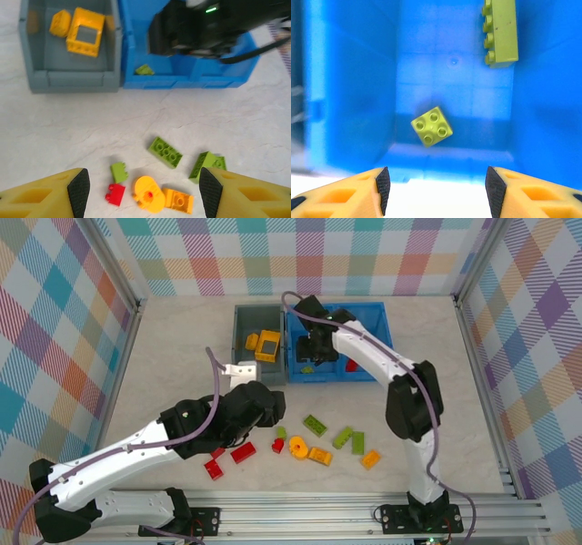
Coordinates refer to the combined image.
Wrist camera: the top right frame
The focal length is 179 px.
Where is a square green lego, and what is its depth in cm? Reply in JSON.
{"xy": [432, 125], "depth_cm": 18.0}
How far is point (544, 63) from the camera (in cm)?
12.8
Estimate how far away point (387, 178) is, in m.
0.089
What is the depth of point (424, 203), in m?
0.211
